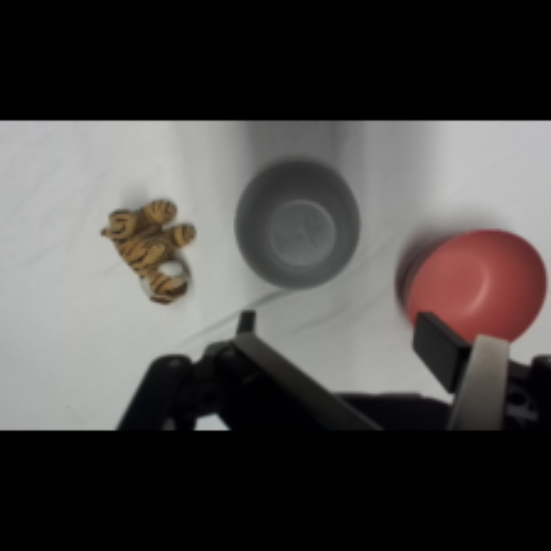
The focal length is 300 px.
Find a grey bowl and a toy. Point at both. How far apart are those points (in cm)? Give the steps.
Grey bowl: pixel (298, 225), depth ≈ 36.1 cm
Toy: pixel (151, 247), depth ≈ 36.6 cm
Offset across the image ≈ 18.3 cm
Depth offset = 36.6 - 36.1 = 0.5 cm
Total distance = √(offset across the image² + depth offset²) = √(18.3² + 0.5²) = 18.3 cm
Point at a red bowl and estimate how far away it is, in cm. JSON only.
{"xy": [478, 281], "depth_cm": 44.4}
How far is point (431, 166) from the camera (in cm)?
40.3
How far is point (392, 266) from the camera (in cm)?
44.2
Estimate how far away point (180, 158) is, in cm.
39.7
